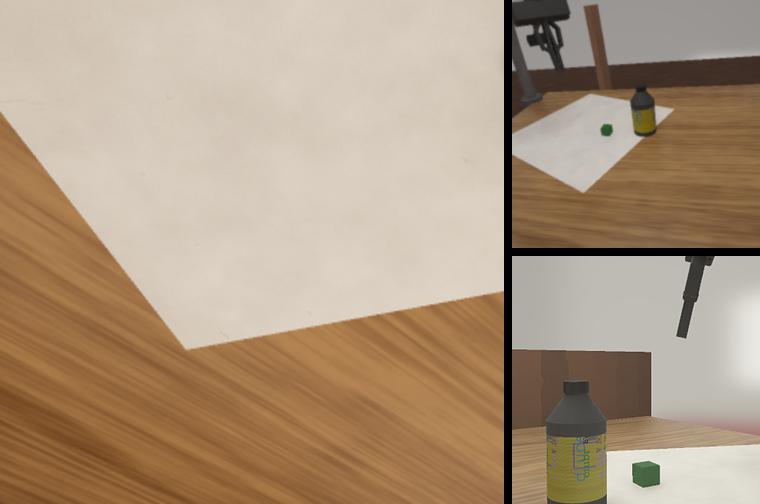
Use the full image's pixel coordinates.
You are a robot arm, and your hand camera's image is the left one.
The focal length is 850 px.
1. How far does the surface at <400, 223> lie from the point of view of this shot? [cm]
36.3 centimeters
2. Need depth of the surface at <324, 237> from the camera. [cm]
37.5 centimeters
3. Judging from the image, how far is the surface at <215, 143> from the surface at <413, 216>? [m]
0.088 meters
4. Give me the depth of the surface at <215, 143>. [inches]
13.6 inches
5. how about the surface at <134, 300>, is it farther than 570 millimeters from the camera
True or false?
false
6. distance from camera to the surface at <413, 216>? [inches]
14.2 inches
